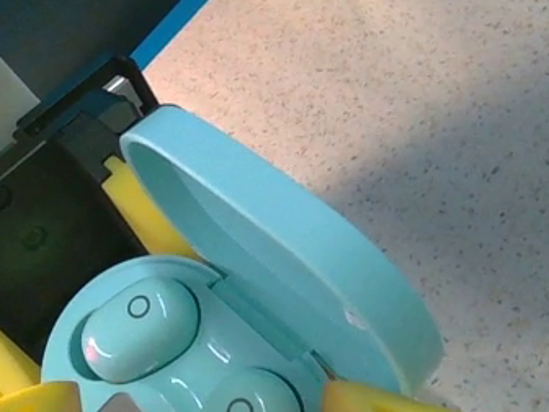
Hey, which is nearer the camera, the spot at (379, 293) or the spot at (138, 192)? spot at (379, 293)
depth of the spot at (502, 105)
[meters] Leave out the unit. 0.401
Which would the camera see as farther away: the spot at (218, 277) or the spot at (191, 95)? spot at (191, 95)
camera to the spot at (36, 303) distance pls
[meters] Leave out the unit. 0.160
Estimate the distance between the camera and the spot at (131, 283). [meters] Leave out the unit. 0.117
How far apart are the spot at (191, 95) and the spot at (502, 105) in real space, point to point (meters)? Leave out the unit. 0.286
